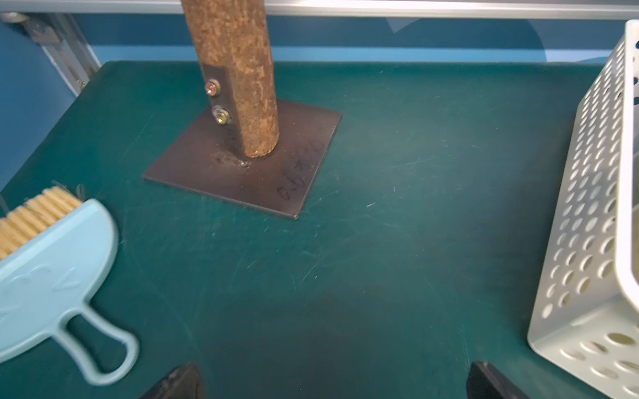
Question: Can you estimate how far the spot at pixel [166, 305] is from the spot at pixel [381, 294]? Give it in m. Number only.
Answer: 0.136

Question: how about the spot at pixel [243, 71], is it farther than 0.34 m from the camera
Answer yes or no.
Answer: No

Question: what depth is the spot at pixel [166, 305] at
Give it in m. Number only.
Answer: 0.178

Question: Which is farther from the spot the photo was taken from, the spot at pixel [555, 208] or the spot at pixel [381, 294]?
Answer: spot at pixel [555, 208]

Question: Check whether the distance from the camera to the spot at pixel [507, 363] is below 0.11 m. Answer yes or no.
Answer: No

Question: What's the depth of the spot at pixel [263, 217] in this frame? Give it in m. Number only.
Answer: 0.217

